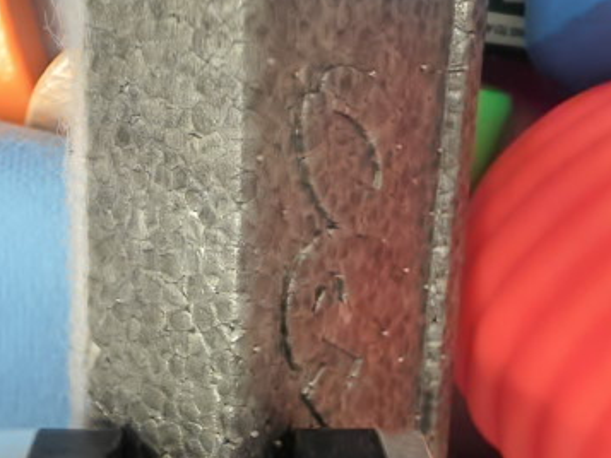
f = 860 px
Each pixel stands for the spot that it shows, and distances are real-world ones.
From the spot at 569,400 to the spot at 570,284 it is 1.6 cm.
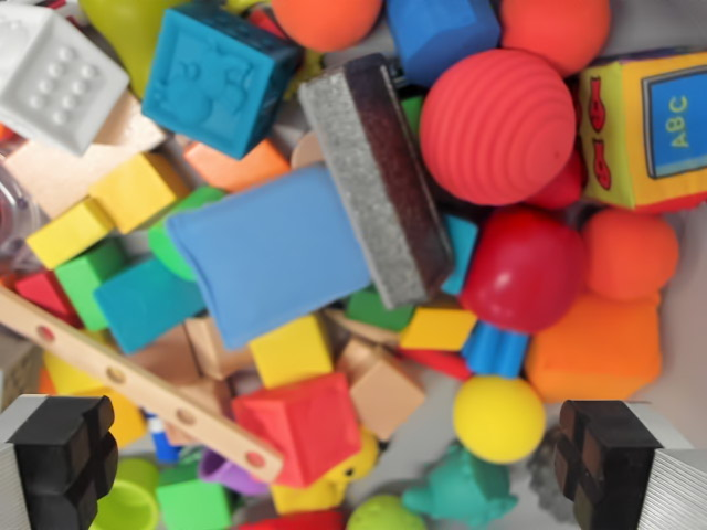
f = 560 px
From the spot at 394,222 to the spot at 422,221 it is 2.6 cm.
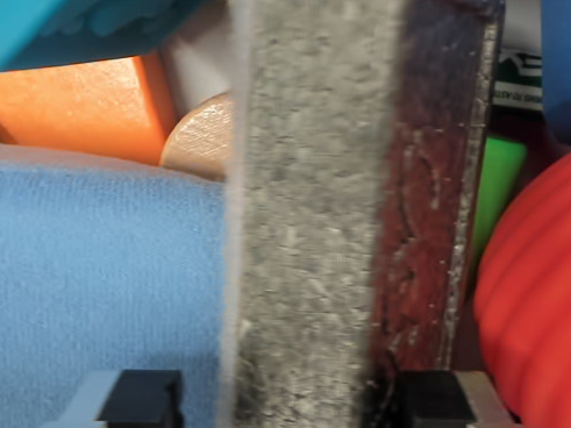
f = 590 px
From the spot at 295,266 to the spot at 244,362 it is 2.0 cm.
